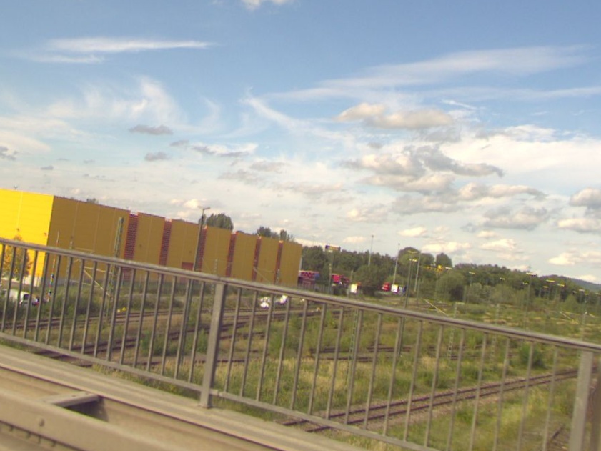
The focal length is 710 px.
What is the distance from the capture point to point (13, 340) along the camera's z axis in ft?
169

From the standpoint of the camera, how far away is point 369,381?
63.3 metres

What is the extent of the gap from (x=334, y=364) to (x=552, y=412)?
1924 centimetres

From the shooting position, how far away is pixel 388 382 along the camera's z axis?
63.7 metres

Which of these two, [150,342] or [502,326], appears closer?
[502,326]

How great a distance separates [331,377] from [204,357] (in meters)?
11.4

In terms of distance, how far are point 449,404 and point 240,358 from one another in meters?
18.6

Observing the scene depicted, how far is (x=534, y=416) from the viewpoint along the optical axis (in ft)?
207

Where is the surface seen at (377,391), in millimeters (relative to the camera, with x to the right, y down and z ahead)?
(6128, 13414, 61450)

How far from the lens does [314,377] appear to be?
56314mm

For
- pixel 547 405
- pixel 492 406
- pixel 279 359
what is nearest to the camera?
pixel 279 359

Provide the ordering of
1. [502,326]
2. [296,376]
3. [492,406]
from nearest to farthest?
[502,326]
[296,376]
[492,406]

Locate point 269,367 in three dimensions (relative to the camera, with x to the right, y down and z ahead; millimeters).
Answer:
(-2671, 10960, 57359)

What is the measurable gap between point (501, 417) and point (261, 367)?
61.2 feet

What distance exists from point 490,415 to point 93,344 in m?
32.8

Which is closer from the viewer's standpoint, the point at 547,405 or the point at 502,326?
the point at 502,326

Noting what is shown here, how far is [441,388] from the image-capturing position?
2766 inches

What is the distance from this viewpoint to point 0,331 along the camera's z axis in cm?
5277

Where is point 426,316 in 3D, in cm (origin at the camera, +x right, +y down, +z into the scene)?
(81, 59, 492)

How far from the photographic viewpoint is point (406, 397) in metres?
61.7

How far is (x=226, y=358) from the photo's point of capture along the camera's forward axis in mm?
65101

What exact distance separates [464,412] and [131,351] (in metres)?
26.3

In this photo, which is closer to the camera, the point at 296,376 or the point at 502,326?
the point at 502,326
